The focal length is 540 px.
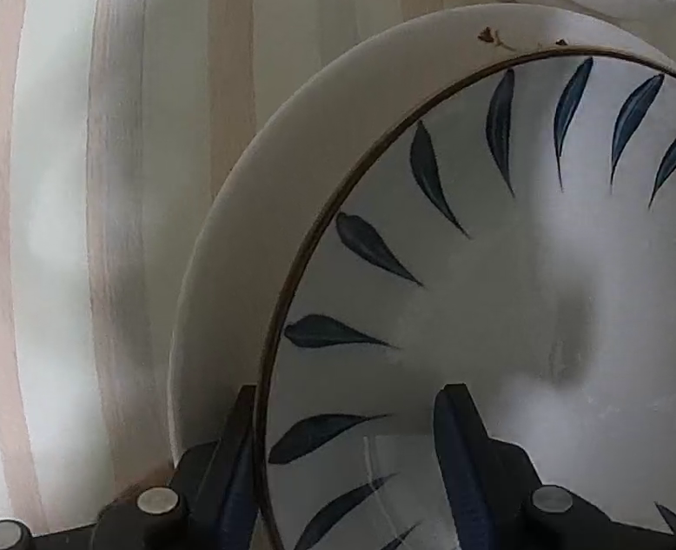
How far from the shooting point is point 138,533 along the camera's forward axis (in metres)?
0.07

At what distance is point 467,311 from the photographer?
129 mm

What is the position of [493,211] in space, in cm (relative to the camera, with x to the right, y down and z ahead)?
(3.8, -1.6, 12.6)

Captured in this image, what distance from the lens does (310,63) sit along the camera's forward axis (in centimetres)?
16.0

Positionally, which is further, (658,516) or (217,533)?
(658,516)

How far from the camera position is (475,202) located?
0.12m

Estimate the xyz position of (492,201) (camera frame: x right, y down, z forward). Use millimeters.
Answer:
(38, -18, 125)

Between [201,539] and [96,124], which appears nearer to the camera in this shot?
[201,539]

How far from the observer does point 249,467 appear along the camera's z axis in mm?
90

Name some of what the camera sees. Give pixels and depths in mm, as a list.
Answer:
- white plate (261, 210): 102 mm

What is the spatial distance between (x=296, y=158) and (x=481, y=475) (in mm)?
68

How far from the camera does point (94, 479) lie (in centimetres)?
14.3

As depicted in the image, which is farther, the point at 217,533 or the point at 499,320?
the point at 499,320

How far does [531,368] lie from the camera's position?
0.14 meters

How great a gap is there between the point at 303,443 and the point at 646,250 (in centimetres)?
11.3

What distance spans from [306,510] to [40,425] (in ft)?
0.30

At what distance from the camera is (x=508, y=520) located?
71 millimetres

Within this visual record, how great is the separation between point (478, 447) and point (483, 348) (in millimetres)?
47
